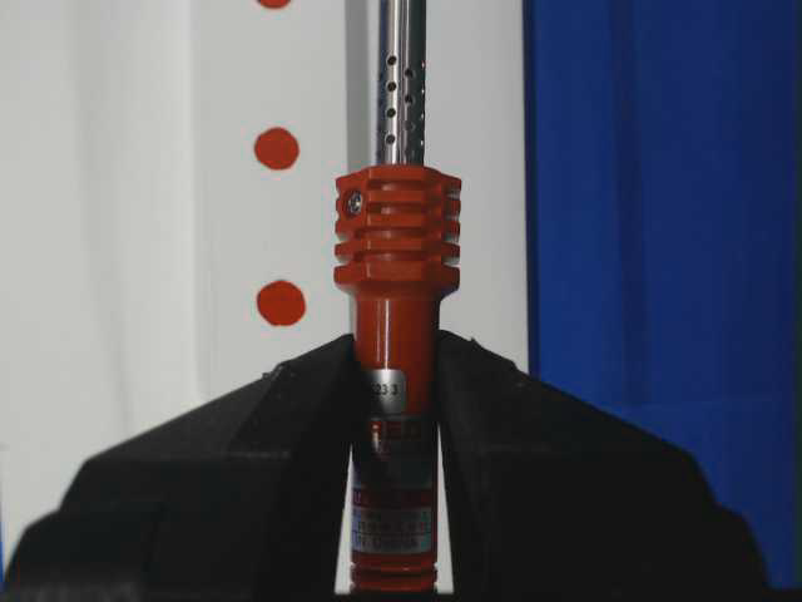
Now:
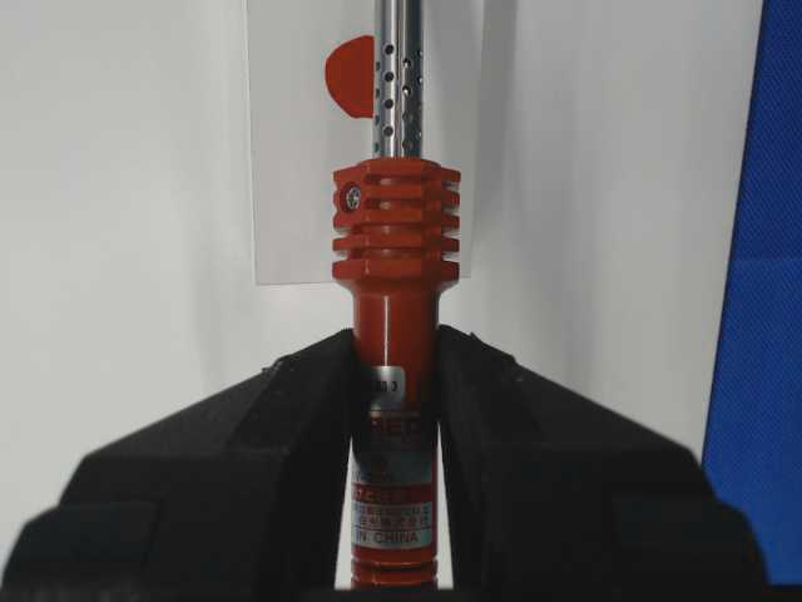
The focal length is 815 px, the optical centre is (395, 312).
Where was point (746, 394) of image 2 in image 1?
hidden
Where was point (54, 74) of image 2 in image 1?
[88, 269]
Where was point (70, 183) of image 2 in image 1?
[94, 337]
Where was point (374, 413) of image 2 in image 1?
moved
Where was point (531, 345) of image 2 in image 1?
hidden
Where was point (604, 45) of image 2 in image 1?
hidden
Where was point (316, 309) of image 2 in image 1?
hidden
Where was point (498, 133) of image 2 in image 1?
hidden
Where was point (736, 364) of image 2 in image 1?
hidden
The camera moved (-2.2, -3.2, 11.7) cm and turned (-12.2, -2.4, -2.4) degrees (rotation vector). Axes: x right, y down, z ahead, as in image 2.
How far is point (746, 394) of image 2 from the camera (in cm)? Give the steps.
Match in image 1: hidden, so can't triangulate
Estimated depth ≈ 27.2 cm
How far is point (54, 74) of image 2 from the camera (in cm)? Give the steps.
Match in image 1: (88, 269)
Lens distortion: small
Corrected for the turn = (88, 269) rotated by (12.2, 2.4, 2.4) degrees = (122, 80)
Disparity in x = 122 - 54 = 68 px
Pixels from centre = 122 - 395 = -273 px
Depth = (focal length × move right - pixels from centre × move ahead) / disparity = (815 × (-2.2) - (-273) × 11.7) / 68 = (-1793 - (-3194.1)) / 68 = 1401.1 / 68 = 20.6 cm
